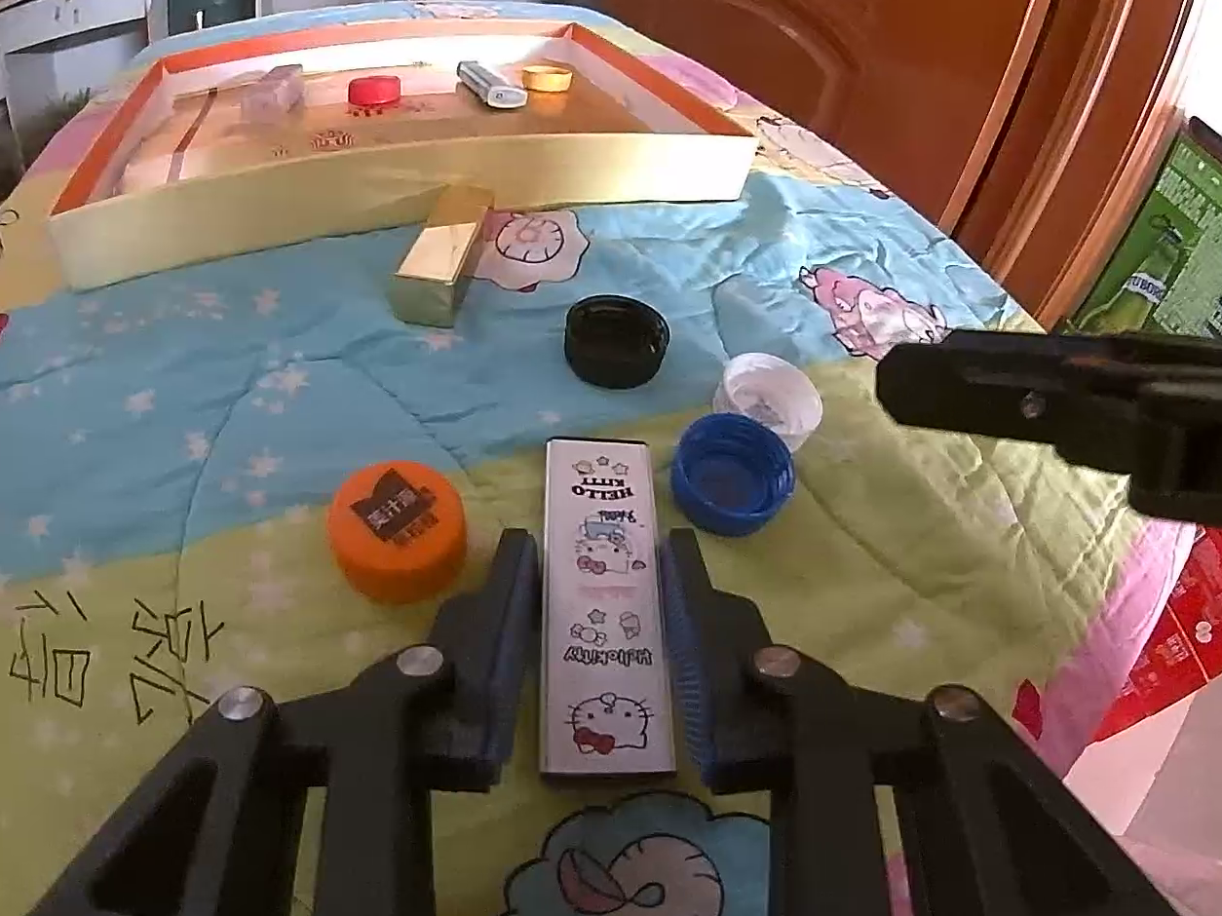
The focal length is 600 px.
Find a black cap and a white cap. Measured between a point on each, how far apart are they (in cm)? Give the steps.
Black cap: at (615, 341), depth ≈ 17.5 cm
White cap: at (769, 392), depth ≈ 16.4 cm
Gap across the image ≈ 4.5 cm
Depth gap = 17.5 - 16.4 = 1.1 cm
Straight-line distance = √(gap across the image² + depth gap²) = √(4.5² + 1.1²) = 4.6 cm
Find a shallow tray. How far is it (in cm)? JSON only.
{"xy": [374, 190], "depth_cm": 19.6}
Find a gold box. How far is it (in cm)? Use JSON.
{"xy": [442, 258], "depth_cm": 17.6}
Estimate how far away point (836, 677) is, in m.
0.074
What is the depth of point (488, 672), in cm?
7.8
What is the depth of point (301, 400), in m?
0.148
